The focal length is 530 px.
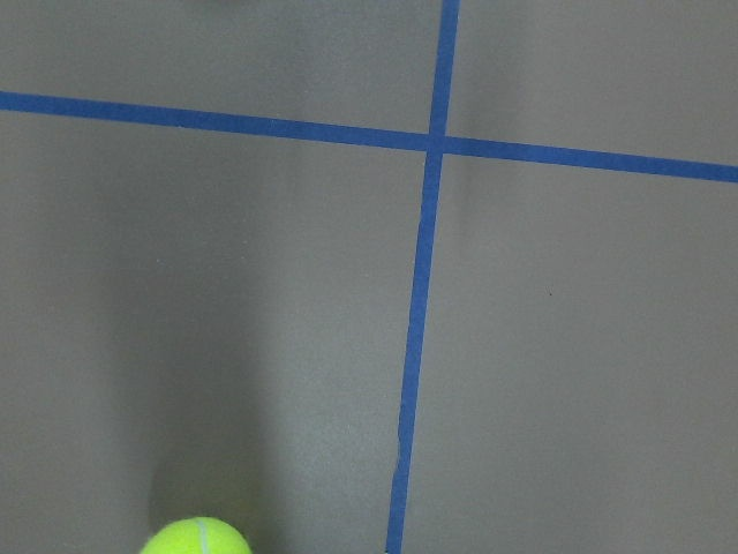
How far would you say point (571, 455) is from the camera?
347 millimetres

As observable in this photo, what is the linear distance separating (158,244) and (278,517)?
187 millimetres

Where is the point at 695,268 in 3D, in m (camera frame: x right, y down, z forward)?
(0.207, -0.004, 0.336)

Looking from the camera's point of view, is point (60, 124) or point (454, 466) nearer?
point (60, 124)

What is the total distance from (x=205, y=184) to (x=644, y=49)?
0.273 m

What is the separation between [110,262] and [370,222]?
0.510 ft

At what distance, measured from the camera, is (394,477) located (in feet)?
1.118

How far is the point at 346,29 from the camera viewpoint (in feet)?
1.006

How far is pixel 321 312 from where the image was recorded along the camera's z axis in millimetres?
325

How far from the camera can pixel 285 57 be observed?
30.6 centimetres

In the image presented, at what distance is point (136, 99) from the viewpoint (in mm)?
303

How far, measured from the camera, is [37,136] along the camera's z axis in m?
0.302

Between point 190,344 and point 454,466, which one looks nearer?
point 190,344

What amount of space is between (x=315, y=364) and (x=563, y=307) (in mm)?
159

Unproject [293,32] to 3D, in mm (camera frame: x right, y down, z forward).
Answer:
(-43, -139, 305)

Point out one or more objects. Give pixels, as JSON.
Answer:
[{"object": "ball", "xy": [197, 538]}]

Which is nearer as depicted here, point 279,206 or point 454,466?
point 279,206

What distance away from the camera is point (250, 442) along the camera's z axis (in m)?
0.332
